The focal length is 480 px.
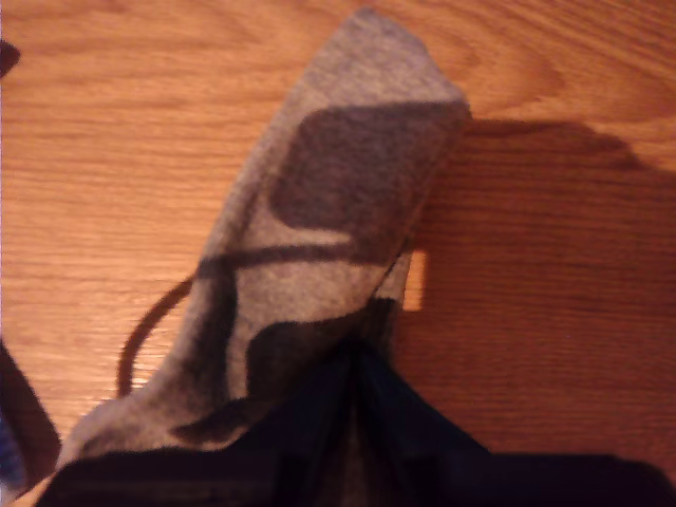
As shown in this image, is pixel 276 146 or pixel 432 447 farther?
pixel 276 146

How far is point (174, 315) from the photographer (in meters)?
0.130

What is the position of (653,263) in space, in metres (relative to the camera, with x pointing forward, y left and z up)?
(0.144, -0.092, -0.002)

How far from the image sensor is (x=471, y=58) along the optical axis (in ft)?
0.473

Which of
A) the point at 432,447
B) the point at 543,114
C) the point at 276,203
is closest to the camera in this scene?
the point at 432,447

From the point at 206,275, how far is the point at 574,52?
0.421 feet

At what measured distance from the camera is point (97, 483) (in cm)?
5.3

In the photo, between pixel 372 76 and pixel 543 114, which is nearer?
pixel 372 76

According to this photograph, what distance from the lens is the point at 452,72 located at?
0.143 m

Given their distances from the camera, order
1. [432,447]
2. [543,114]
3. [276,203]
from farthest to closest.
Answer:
[543,114]
[276,203]
[432,447]

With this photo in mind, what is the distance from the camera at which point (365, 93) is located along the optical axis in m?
0.124

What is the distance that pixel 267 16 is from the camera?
0.139 m

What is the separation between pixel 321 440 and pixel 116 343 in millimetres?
74

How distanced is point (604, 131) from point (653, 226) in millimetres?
32

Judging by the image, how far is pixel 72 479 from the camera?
2.11 inches

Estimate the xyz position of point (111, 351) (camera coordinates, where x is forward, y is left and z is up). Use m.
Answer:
(0.128, 0.062, -0.025)

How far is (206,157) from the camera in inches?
5.30

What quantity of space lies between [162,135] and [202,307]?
1.95 inches

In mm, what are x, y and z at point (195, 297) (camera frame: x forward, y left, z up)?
(130, 40, -11)

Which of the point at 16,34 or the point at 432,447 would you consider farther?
the point at 16,34

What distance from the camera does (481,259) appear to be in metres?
0.140

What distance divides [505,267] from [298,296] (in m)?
0.062

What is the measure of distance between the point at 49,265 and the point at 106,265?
0.58 inches
